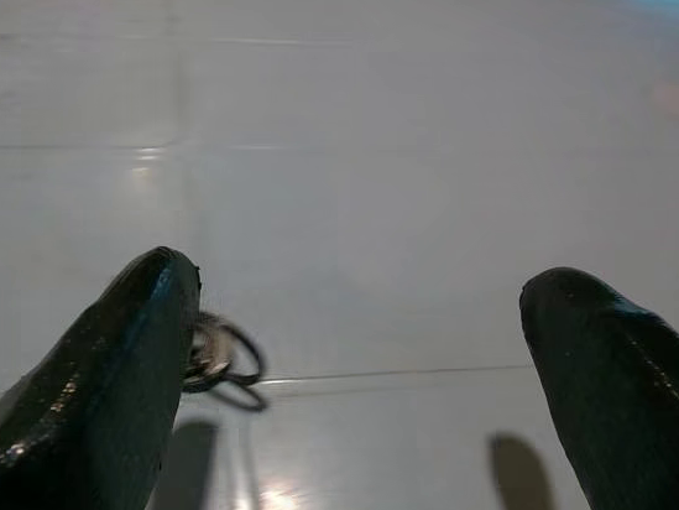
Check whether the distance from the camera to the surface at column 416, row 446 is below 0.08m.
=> no
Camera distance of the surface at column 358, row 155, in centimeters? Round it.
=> approximately 22cm
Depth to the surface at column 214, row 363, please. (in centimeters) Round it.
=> approximately 14cm
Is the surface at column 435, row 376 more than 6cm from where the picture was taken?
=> yes
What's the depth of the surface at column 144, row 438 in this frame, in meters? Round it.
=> approximately 0.07m
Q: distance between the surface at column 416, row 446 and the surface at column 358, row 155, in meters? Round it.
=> approximately 0.13m
